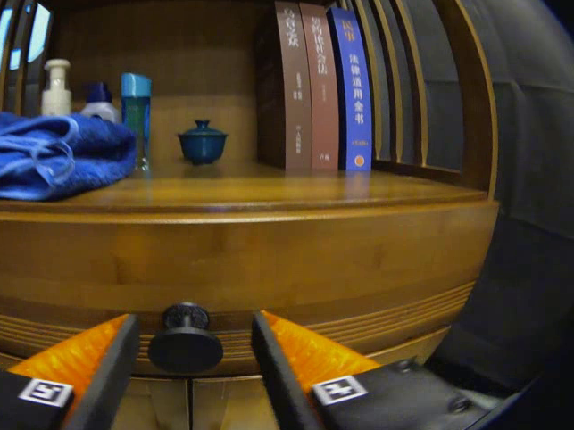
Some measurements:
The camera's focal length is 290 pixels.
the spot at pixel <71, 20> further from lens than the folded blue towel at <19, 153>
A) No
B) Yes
B
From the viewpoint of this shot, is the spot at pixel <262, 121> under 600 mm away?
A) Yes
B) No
A
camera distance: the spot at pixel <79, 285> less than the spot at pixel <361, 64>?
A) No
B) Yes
B
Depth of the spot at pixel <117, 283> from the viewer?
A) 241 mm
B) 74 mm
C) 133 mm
C
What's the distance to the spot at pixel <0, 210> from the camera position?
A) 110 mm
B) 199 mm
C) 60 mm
A
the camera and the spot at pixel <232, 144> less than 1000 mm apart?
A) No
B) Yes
B
